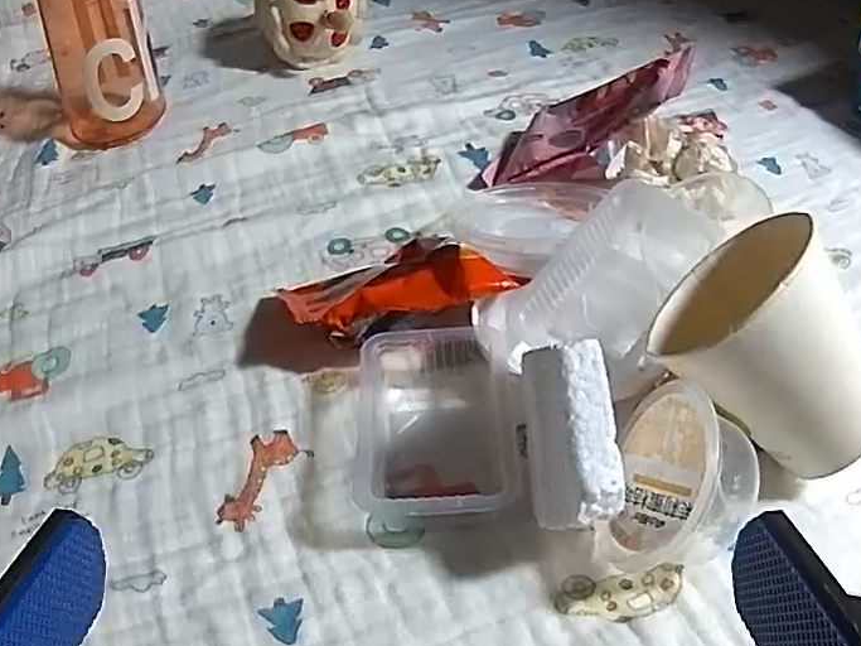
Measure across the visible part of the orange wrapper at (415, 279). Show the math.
Real size ≈ 8.4 cm
Edge pixels: (299, 321), (482, 256)
Size in pixels = √((482 − 299)² + (321 − 256)²) = 194 px
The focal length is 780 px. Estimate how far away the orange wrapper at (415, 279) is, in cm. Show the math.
Depth = focal length × real size / size in pixels = 780 × 8.4 / 194 = 33.8 cm
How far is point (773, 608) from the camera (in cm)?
9.5
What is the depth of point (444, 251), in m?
0.34
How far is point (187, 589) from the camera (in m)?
0.27
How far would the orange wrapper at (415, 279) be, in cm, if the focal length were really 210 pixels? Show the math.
Depth = focal length × real size / size in pixels = 210 × 8.4 / 194 = 9.1 cm
